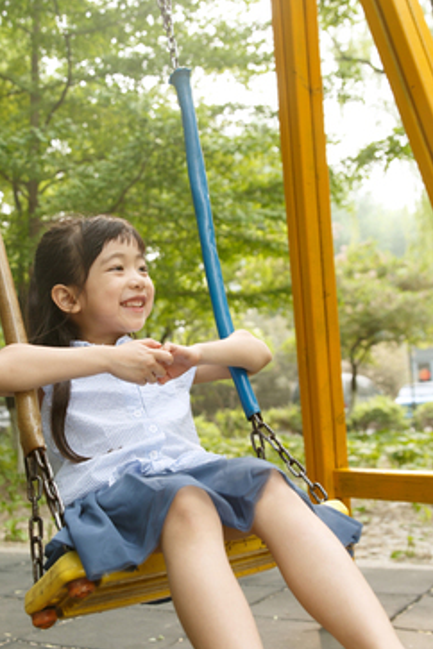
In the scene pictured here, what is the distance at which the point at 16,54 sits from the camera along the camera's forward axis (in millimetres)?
9148

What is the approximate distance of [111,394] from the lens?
208 centimetres

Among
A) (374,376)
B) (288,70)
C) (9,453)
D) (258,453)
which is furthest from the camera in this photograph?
(374,376)

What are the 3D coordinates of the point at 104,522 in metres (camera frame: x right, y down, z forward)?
(-0.21, 0.38, 1.63)

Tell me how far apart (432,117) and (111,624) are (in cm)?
238

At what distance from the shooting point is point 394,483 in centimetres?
249

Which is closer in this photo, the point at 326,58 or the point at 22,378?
the point at 22,378

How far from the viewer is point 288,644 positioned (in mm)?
2923

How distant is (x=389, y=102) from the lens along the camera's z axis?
10.0 metres

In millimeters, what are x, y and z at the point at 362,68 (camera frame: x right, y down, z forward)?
(1667, -2937, 10267)

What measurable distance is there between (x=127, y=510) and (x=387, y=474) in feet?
3.54

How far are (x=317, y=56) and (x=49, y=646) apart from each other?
7.31 ft

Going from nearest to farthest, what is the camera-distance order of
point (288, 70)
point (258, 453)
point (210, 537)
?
point (210, 537)
point (258, 453)
point (288, 70)

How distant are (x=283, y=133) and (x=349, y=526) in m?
1.40

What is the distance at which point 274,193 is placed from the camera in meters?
8.90

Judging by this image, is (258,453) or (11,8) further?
(11,8)

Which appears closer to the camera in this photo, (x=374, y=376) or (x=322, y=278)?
(x=322, y=278)

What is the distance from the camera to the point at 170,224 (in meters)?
8.66

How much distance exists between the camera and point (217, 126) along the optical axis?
9078 millimetres

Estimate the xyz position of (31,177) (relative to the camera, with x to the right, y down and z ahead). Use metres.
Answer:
(-1.66, -1.31, 7.74)

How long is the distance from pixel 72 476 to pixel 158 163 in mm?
6237

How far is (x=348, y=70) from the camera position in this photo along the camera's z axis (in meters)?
9.80

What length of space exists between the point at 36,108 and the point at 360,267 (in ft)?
40.3
